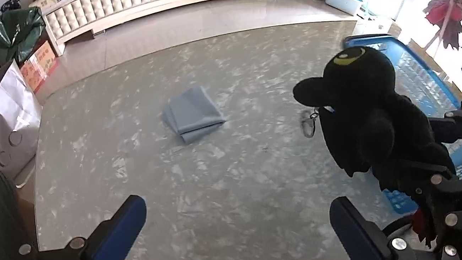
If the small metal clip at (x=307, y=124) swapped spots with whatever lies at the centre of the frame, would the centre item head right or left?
right
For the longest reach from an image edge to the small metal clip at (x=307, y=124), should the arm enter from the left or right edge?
left
